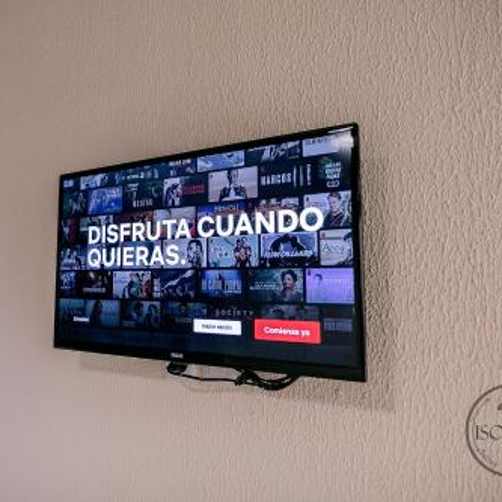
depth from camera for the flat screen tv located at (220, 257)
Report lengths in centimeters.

roughly 109.5 centimetres

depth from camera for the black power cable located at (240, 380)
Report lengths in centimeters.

roughly 108.3 centimetres

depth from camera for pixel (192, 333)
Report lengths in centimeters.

roughly 111.7 centimetres

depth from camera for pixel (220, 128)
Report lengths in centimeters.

roughly 123.4 centimetres

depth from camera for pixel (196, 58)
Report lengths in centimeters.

roughly 129.6 centimetres

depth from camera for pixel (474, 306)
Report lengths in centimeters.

roughly 93.8 centimetres

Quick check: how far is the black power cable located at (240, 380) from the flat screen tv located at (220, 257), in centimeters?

roughly 28.1 centimetres

